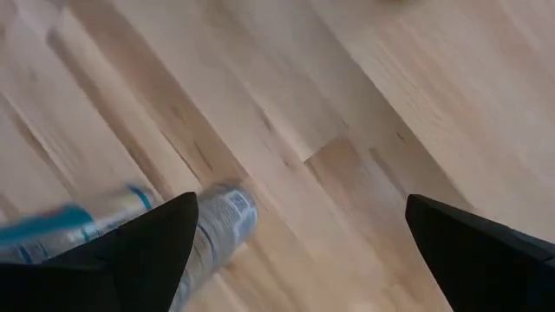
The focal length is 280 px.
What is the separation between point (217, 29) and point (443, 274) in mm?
217

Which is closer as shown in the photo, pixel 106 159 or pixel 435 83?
pixel 435 83

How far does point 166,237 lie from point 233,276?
20.1 cm

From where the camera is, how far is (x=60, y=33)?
0.873ft

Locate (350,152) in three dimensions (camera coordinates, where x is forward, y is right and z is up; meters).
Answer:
(0.210, 0.051, 0.002)

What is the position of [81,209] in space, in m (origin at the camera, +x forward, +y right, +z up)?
(0.206, -0.149, -0.040)

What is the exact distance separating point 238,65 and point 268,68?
1.00 inches

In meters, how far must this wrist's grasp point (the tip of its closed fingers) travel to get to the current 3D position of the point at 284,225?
0.133

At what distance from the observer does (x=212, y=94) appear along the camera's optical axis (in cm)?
23.2

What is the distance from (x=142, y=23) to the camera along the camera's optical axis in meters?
0.239

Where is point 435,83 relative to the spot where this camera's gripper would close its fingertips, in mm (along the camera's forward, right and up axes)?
(38, 70, 57)

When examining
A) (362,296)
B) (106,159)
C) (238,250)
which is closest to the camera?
(362,296)

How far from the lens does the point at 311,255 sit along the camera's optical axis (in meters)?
0.234

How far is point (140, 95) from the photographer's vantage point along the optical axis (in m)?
0.253

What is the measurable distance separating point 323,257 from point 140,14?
0.257m

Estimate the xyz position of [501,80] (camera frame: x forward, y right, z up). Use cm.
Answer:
(13.8, 10.9, 3.8)

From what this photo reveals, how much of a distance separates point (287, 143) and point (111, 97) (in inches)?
6.92

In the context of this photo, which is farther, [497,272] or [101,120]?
[101,120]

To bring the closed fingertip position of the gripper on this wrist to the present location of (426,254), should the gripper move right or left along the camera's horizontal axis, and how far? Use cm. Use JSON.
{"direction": "right", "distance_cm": 3.8}

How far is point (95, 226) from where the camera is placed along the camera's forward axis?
0.661 ft

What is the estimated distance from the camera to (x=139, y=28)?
0.241m

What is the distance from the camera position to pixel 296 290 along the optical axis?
0.801 feet

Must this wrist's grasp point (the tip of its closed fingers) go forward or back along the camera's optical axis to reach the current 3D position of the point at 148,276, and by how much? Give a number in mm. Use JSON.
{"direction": "back", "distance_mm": 37}

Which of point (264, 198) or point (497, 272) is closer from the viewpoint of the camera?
point (497, 272)

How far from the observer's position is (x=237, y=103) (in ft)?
0.747

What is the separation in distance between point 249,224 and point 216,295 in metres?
0.097

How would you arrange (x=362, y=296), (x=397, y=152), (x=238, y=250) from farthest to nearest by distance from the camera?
1. (x=238, y=250)
2. (x=362, y=296)
3. (x=397, y=152)
